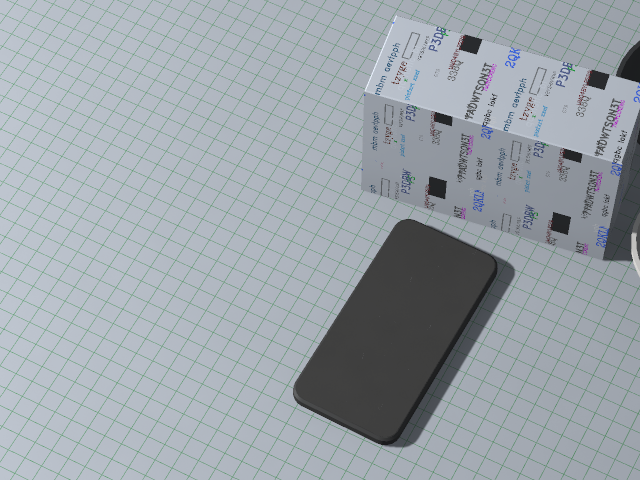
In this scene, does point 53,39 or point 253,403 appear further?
point 53,39

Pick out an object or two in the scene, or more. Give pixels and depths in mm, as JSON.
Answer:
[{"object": "phone", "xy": [395, 331], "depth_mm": 1364}]

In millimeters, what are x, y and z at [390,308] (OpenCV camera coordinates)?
(43, 42, 1372)

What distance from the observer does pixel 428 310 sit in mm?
1372

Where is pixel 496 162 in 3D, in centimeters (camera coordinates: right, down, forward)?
(10.6, -4.7, 135.1)

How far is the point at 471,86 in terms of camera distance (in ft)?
4.39

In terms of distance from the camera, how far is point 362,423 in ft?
4.37

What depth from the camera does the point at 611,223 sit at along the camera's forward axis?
1379 millimetres

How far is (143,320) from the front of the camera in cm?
137.7

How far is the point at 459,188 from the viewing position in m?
1.39

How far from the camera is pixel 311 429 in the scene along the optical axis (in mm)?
1337

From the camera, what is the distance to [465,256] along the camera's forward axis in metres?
1.39

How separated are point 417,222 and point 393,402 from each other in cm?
12.9

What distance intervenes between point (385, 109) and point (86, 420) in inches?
10.16

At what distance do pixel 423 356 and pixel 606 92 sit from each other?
0.19 metres

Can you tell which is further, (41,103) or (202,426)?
(41,103)

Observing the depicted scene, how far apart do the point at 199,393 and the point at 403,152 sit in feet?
0.63
